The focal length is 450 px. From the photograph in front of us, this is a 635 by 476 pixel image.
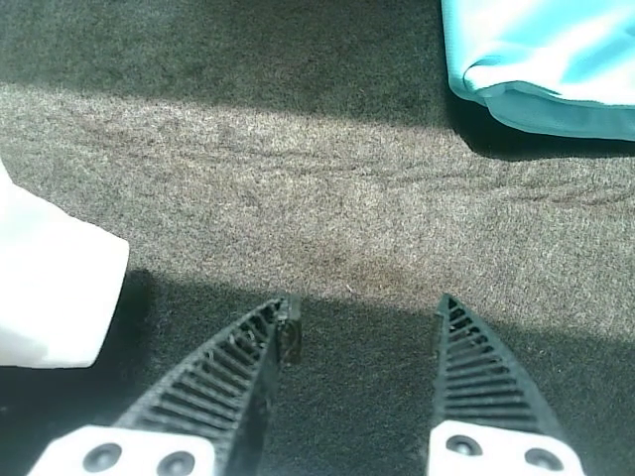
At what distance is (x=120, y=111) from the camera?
24.4 cm

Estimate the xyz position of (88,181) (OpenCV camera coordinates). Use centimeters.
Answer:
(-11.5, -2.6, 23.3)

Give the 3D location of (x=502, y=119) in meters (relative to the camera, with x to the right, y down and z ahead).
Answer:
(0.096, -0.057, 0.228)

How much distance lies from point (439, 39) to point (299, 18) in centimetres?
8.0

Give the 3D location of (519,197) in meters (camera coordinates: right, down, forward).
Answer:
(0.107, -0.017, 0.233)

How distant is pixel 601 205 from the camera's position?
0.23 meters

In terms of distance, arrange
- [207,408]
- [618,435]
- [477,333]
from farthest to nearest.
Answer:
[618,435]
[477,333]
[207,408]

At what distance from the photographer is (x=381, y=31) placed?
256 mm

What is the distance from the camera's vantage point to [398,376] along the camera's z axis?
211 millimetres

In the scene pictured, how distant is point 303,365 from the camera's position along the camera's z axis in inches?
8.35

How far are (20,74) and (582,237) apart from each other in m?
0.31

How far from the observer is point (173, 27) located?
0.841 ft

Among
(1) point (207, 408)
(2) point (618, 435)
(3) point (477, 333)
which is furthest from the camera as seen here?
(2) point (618, 435)

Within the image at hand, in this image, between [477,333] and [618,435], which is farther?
[618,435]

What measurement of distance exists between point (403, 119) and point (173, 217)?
0.13 metres

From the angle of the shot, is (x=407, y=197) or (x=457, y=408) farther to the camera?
(x=407, y=197)

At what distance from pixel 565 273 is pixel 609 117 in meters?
0.08

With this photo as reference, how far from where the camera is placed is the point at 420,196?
9.16 inches

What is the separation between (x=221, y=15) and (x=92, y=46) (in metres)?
0.07

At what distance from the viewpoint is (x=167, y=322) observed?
21.6 cm

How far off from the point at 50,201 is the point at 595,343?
277mm

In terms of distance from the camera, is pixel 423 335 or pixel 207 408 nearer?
pixel 207 408

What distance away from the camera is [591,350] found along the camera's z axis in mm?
214
